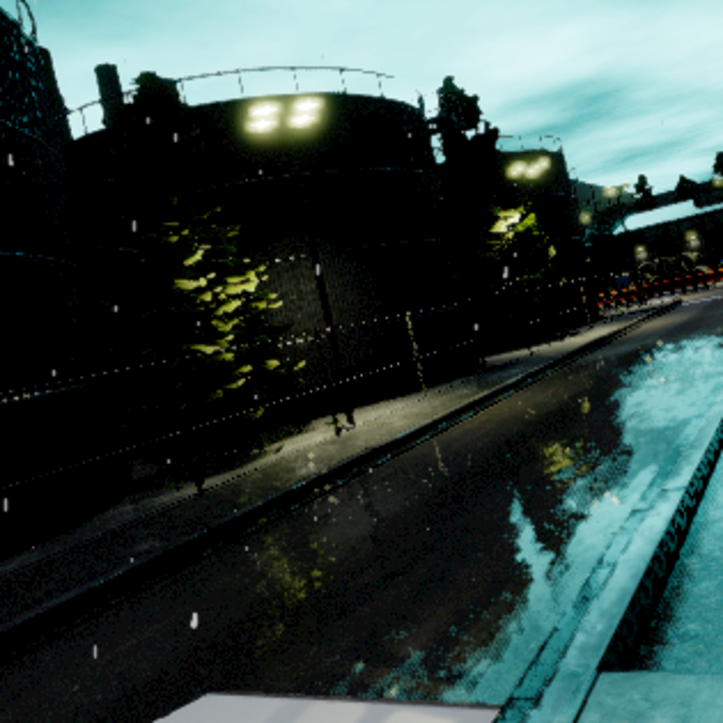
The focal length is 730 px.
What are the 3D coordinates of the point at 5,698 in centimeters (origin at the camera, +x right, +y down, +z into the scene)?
(-356, 341, 834)

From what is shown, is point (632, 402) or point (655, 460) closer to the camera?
point (655, 460)

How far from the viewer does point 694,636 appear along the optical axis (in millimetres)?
6016

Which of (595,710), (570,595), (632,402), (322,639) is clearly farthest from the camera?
(632,402)

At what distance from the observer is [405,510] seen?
11785mm

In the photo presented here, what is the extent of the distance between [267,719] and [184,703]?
1099 mm

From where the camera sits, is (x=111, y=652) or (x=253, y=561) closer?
(x=111, y=652)

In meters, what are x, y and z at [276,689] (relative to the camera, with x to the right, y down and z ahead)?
(-0.68, 2.83, 6.78)

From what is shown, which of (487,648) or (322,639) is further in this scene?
(322,639)

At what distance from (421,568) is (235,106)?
74.5ft

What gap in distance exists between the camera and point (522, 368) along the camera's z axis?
99.3 feet

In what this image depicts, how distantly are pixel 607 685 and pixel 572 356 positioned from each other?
25.4 m

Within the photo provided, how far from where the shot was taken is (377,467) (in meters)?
16.0

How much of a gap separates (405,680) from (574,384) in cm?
1654

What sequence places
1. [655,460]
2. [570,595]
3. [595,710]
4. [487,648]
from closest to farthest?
[595,710]
[487,648]
[570,595]
[655,460]

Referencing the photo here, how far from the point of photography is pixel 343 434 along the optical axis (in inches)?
858

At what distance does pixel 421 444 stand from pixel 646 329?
72.8 feet

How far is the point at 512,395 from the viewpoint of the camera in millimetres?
22282

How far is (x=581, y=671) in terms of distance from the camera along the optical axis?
5.05 meters

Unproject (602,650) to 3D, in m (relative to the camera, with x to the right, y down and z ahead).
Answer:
(1.76, 2.06, 5.24)

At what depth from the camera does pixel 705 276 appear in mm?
70303

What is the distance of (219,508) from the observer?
52.9ft

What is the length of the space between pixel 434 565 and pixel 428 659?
2363mm
